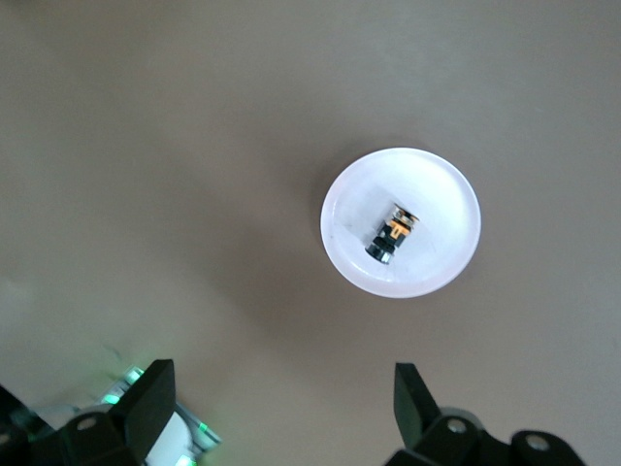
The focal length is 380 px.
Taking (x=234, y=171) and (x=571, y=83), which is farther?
(x=234, y=171)

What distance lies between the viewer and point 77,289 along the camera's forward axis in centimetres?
58.0

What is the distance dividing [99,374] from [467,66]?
2.329 ft

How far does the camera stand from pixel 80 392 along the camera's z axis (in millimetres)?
653

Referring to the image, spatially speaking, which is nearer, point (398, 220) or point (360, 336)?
point (398, 220)

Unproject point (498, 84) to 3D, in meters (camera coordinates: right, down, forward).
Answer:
(0.197, -0.159, 0.395)

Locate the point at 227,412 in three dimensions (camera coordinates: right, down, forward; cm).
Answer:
(-13.9, 28.9, 60.8)

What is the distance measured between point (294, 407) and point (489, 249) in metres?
0.371

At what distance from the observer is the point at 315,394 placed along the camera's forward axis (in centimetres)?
56.5

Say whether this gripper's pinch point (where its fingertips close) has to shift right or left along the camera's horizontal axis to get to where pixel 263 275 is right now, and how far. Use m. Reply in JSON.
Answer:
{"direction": "left", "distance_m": 0.057}

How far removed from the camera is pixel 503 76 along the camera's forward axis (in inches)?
15.43

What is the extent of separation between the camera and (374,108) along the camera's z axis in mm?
424

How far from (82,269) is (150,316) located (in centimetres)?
12.5

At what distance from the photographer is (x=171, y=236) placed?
1.709ft

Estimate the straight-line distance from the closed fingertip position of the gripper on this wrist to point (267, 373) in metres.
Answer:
0.436

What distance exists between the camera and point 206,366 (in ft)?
1.918

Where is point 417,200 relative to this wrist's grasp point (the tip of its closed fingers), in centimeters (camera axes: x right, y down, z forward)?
(13.5, -10.0, 28.2)

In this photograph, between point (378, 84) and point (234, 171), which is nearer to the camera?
point (378, 84)

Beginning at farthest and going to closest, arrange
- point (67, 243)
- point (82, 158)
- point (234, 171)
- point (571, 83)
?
point (67, 243) > point (82, 158) > point (234, 171) > point (571, 83)

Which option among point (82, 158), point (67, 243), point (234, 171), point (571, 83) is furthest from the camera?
point (67, 243)

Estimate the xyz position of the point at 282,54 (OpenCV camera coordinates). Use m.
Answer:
(-0.034, -0.203, 0.422)

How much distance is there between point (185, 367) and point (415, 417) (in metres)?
0.551

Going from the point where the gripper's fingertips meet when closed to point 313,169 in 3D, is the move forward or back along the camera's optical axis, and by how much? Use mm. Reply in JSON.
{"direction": "forward", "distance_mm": 295}

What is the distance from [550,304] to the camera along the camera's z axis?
46.0 centimetres

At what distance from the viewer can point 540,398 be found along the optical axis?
502 mm

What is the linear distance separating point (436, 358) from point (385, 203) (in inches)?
9.02

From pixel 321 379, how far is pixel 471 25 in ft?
1.593
